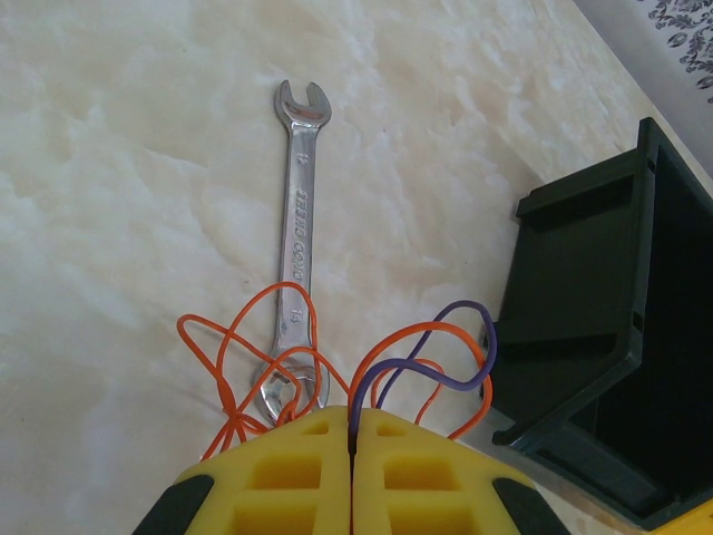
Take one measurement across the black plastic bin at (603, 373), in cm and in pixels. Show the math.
Real size ≈ 17.3 cm
Opposite edges: (602, 163), (602, 501)
Size in the image = 501 - 163 = 338 px
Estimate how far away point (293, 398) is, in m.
0.169
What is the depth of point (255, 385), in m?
0.162
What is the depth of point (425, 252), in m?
0.227
